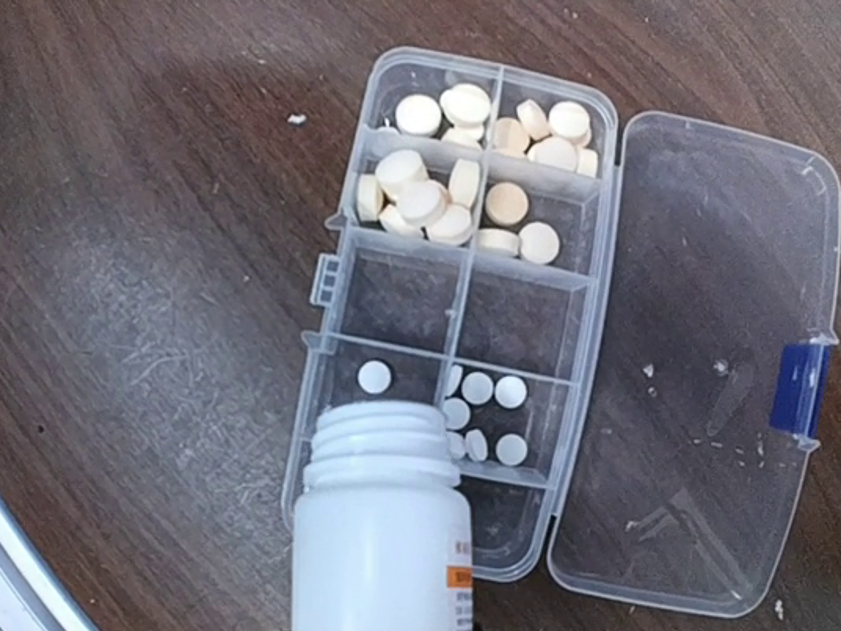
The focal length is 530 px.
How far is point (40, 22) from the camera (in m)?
0.14
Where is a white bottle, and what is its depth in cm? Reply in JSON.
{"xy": [382, 532], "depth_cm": 8.0}
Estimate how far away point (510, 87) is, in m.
0.12
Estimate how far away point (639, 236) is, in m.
0.13
